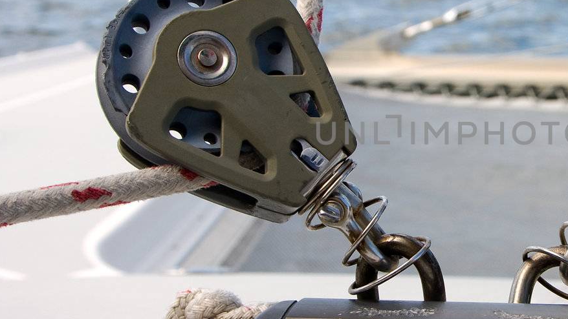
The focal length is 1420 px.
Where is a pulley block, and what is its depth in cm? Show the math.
Pixel: (224, 92)
Endpoints: (122, 9), (319, 170)
Span in pixels = √((319 − 122)² + (170 − 9)²) = 254 px
True span ≈ 9.6 cm
Depth = focal length × true span / span in pixels = 1420 × 9.6 / 254 = 53.7 cm
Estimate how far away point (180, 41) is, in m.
0.528
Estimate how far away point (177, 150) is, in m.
0.525
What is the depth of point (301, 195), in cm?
53.8
